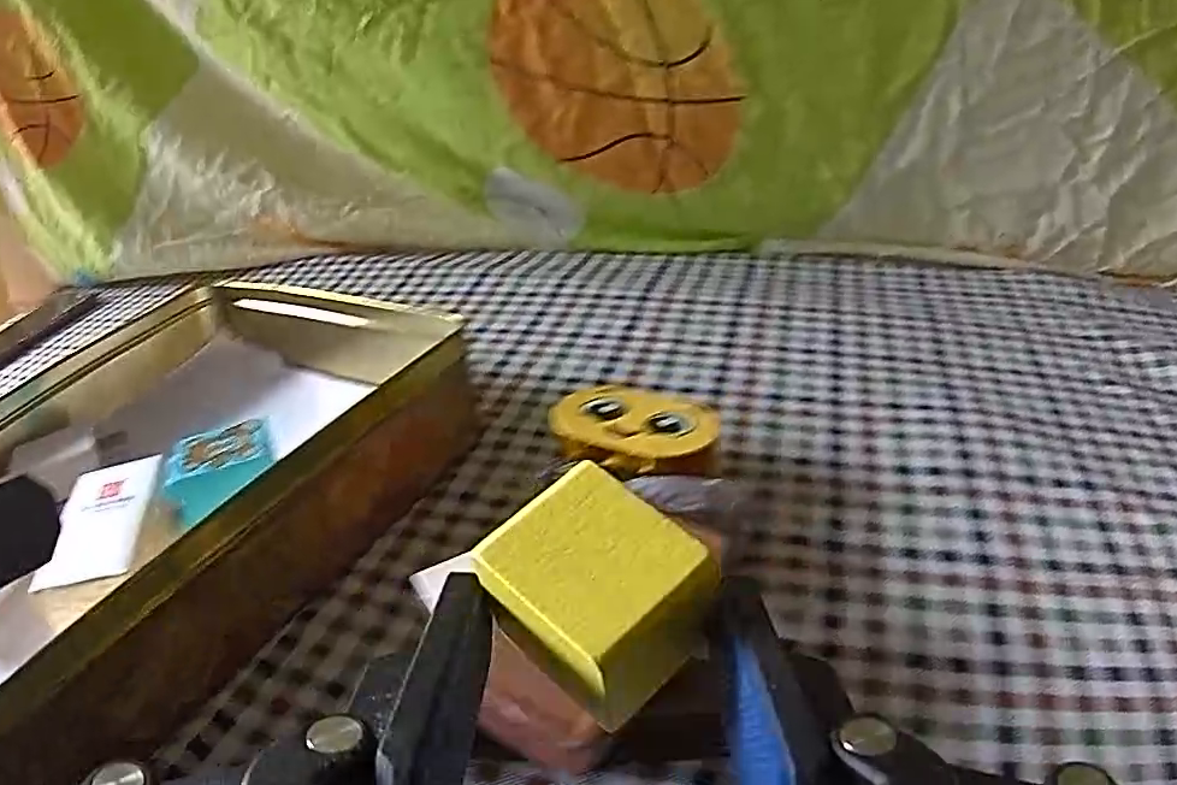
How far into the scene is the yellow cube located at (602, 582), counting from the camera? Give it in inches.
It's 4.0 in away.

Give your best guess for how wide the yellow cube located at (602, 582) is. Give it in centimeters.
Close to 3.3 cm.

